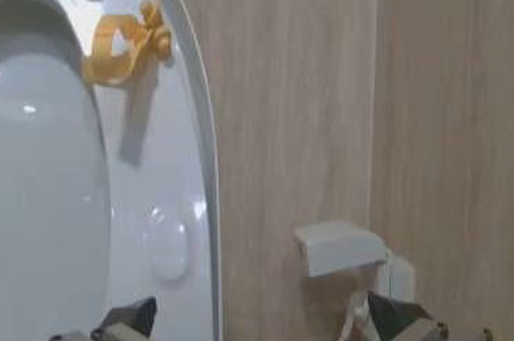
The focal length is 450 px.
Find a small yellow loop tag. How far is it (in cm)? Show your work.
Pixel: (148, 37)
Edges: (83, 62), (165, 27)
Apparent size = sqrt((165 - 83)**2 + (62 - 27)**2) = 89 px
Actual size ~ 7.0 cm
Depth = focal length * actual size / apparent size = 450 * 7.0 / 89 = 35.4 cm
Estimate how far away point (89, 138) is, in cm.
41.5
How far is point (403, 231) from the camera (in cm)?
69.6
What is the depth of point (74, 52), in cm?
41.4
